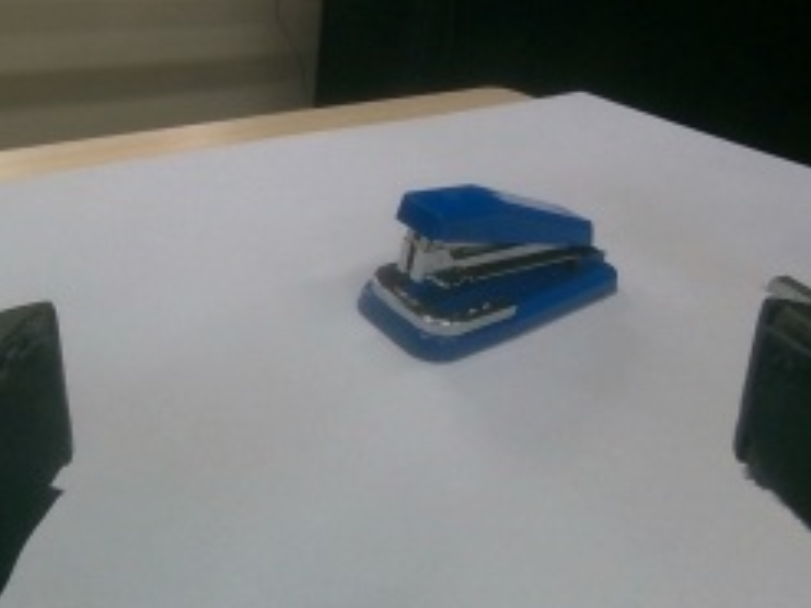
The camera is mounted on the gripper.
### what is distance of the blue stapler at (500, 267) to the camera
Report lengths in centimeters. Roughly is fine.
32 centimeters

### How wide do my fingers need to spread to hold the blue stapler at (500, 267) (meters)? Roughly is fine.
0.07 meters

